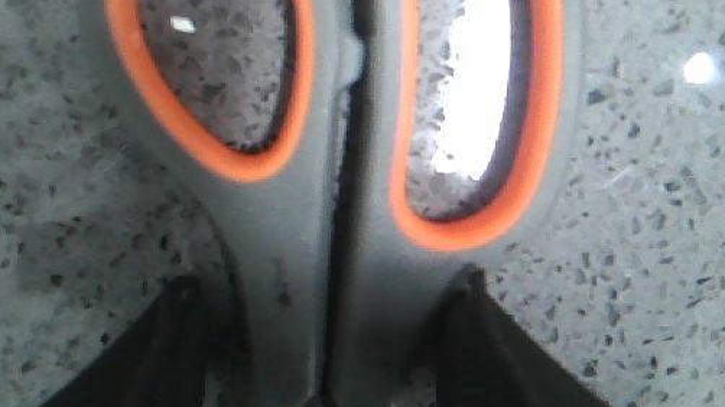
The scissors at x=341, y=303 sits 0.2 inches from the gripper's fingertips.
